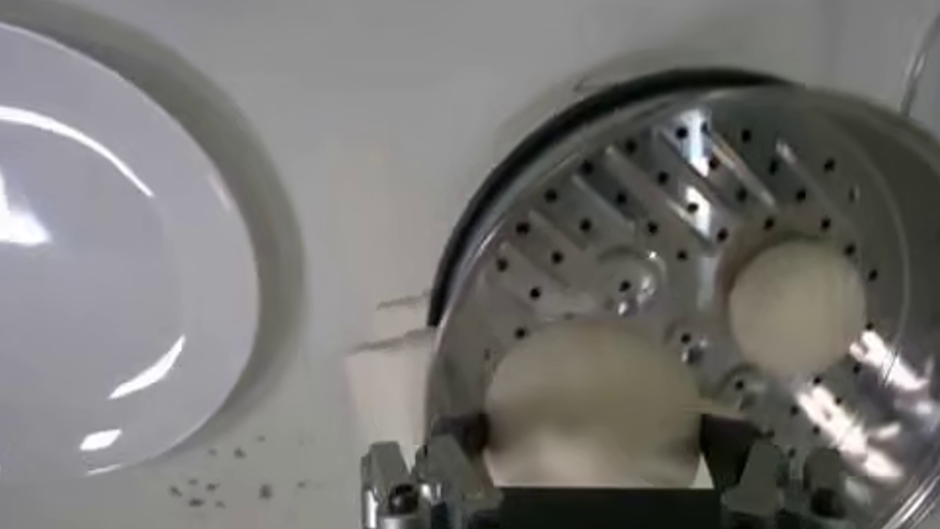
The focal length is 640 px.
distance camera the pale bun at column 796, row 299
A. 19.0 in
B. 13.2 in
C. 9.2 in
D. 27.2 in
B
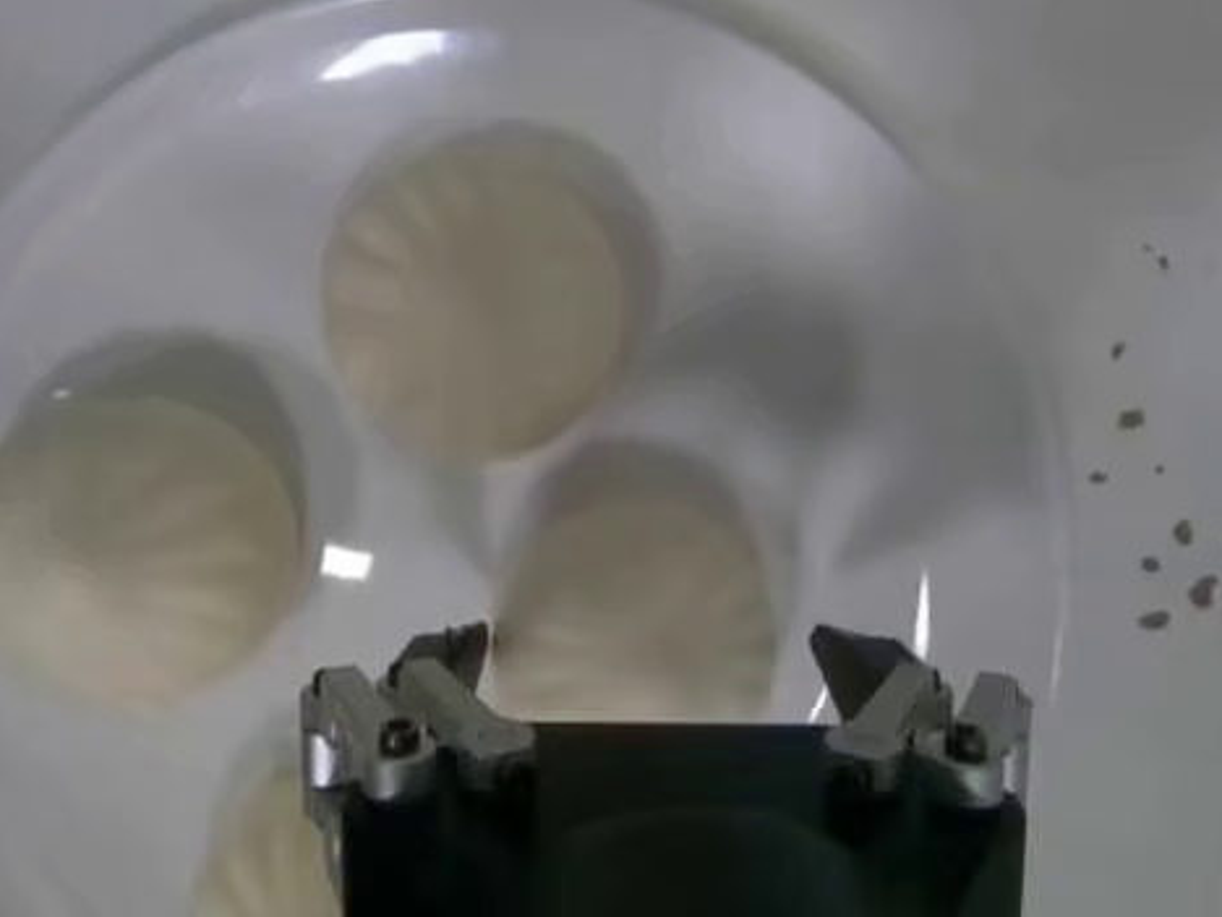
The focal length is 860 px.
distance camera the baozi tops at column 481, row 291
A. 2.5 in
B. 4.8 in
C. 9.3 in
C
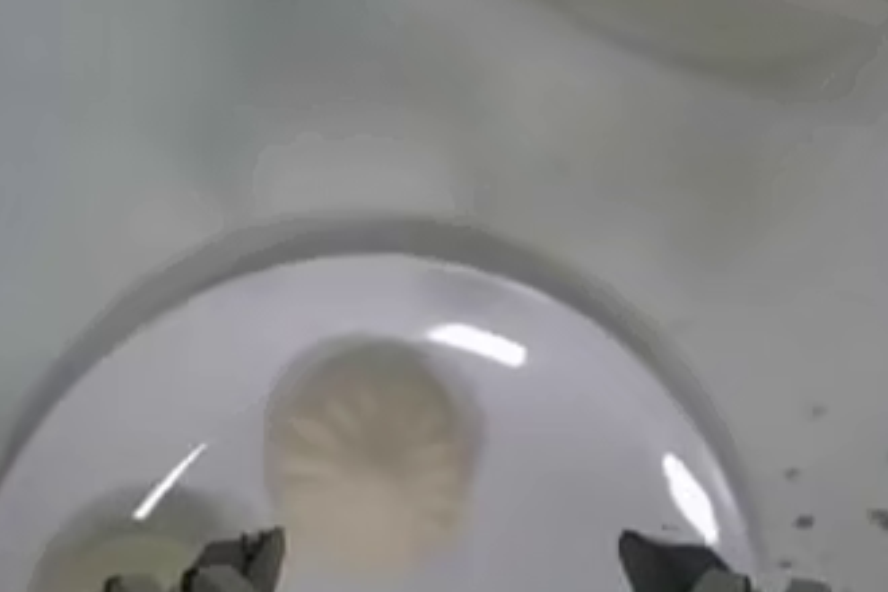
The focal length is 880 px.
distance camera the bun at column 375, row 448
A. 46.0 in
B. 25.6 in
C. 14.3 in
C
